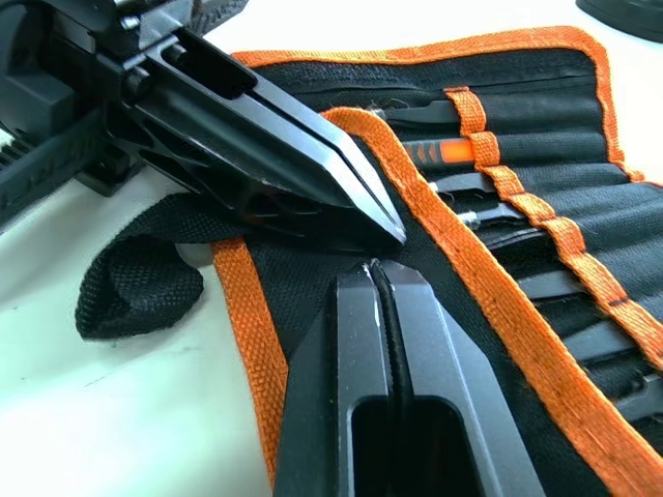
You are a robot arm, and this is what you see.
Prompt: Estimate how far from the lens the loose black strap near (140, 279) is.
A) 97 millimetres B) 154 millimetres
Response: A

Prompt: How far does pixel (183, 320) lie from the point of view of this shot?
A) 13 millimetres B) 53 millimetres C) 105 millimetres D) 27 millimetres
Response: C

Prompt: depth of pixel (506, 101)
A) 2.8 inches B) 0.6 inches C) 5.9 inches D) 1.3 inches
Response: C

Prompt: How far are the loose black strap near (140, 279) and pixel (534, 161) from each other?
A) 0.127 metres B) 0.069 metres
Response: A

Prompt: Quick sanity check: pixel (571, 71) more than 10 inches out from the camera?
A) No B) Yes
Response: A

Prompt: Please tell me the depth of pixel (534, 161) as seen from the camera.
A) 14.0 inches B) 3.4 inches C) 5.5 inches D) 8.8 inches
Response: C

